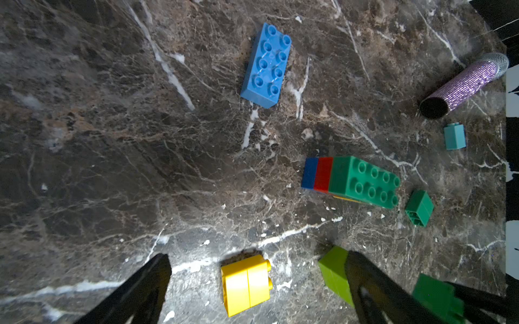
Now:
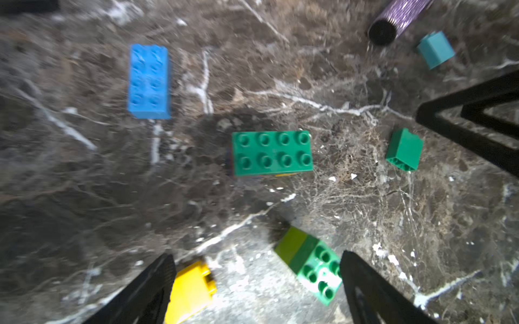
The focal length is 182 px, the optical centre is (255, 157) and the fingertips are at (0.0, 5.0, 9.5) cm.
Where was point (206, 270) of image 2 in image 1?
[269, 267]
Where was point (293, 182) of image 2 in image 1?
[343, 207]
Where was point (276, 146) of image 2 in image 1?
[367, 176]
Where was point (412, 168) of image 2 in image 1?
[421, 224]
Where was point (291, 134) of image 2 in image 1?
[378, 170]
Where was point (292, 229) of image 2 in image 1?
[337, 248]
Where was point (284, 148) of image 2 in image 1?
[372, 181]
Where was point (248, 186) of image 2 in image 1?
[311, 198]
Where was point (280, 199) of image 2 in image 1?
[331, 218]
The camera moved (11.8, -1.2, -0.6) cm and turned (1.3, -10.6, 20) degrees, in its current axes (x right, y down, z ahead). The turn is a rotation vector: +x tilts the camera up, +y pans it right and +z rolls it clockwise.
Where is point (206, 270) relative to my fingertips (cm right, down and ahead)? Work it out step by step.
Same point in image 1: (269, 267)
Lens distortion: small
Corrected for the turn = (269, 267) rotated by (-1.3, 10.6, -20) degrees = (344, 260)
Disparity in x = 344 - 206 = 138 px
Pixels from centre = 344 - 255 = 89 px
Depth = (focal length * move right - pixels from centre * move ahead) / disparity = (182 * 11.8 - 89 * (-0.6)) / 138 = (2147.6 - (-53.4)) / 138 = 2201 / 138 = 15.9 cm
Right of the camera ≈ -4.2 cm
Down from the camera ≈ 9.3 cm
Offset = (right, down, depth) - fingertips = (-4.2, 9.3, 15.9) - (0.0, 5.0, 9.5) = (-4.2, 4.3, 6.4) cm
Between the fingers? no
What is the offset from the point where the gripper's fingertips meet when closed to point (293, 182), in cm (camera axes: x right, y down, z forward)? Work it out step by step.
Same point in image 1: (343, 207)
Lens distortion: small
Corrected for the turn = (343, 207) rotated by (-1.3, 10.6, -20) degrees = (404, 174)
Disparity in x = 404 - 293 = 111 px
Pixels from centre = 404 - 255 = 149 px
Depth = (focal length * move right - pixels from centre * move ahead) / disparity = (182 * 11.8 - 149 * (-0.6)) / 111 = (2147.6 - (-89.4)) / 111 = 2237 / 111 = 20.2 cm
Right of the camera ≈ 4.3 cm
Down from the camera ≈ 2.6 cm
Offset = (right, down, depth) - fingertips = (4.3, 2.6, 20.2) - (0.0, 5.0, 9.5) = (4.3, -2.4, 10.7) cm
Between the fingers? no
